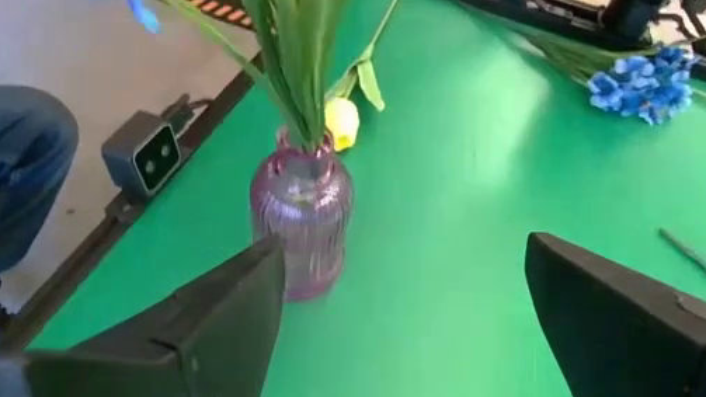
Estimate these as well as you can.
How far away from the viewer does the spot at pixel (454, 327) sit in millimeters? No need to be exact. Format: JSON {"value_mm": 321}
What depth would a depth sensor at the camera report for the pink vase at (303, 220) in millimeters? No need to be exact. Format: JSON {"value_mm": 255}
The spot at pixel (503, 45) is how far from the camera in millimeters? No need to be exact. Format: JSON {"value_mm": 551}
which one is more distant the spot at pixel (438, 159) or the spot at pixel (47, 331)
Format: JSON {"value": "spot at pixel (438, 159)"}
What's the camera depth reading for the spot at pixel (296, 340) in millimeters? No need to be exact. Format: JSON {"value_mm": 303}
